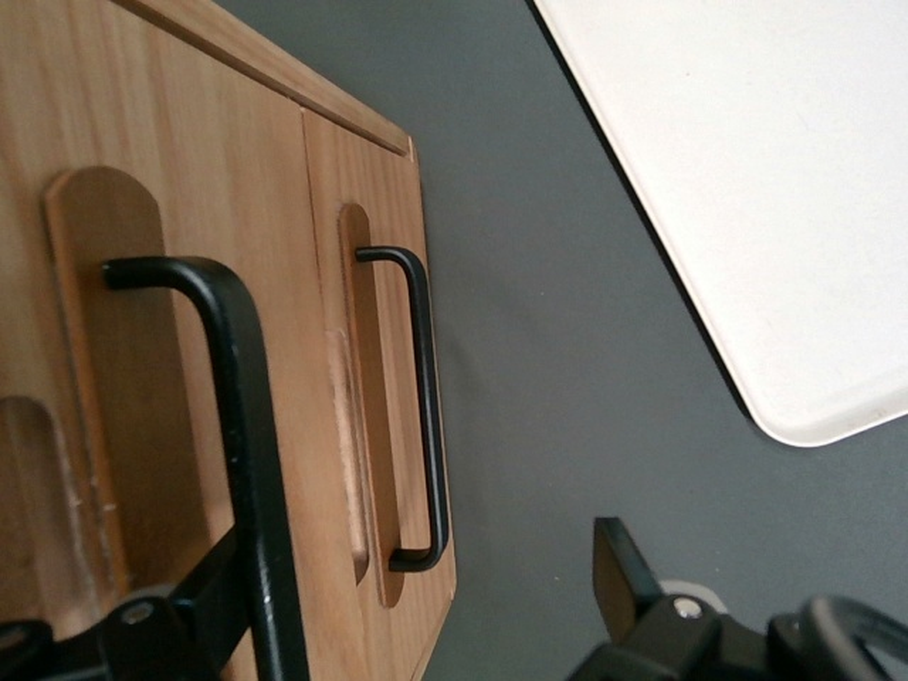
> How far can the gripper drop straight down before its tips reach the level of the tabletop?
24.7 cm
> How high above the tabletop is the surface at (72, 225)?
28.6 cm
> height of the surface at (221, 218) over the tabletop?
22.8 cm
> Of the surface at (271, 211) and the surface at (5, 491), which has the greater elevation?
the surface at (5, 491)
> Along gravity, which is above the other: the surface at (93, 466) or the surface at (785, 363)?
the surface at (93, 466)
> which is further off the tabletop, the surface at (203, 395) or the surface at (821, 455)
the surface at (203, 395)
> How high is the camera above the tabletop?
38.4 cm
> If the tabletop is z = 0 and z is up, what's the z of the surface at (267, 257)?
20.5 cm
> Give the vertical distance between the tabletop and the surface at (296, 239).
18.3 cm
